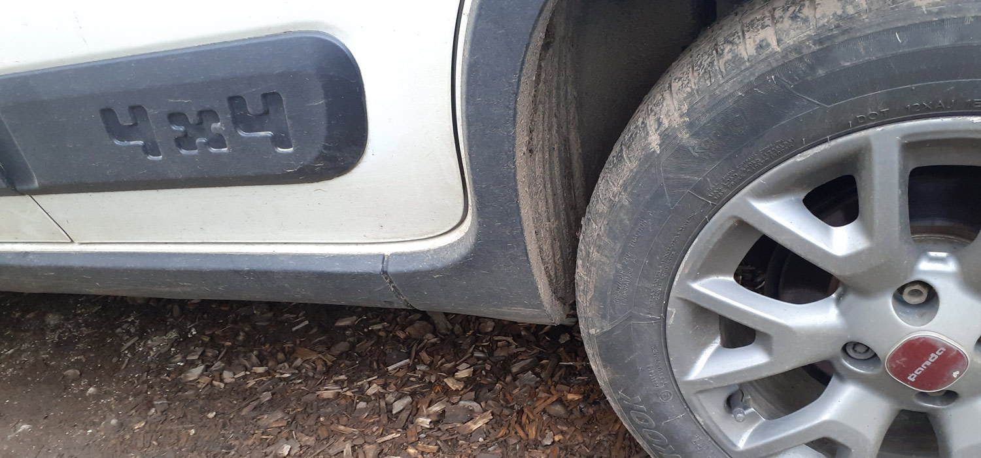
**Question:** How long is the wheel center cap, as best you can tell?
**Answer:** Lengthwise, the wheel center cap comes in at around 0.066 m.

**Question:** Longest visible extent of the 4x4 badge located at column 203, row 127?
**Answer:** Lengthwise, the 4x4 badge located at column 203, row 127 comes in at around 0.164 m.

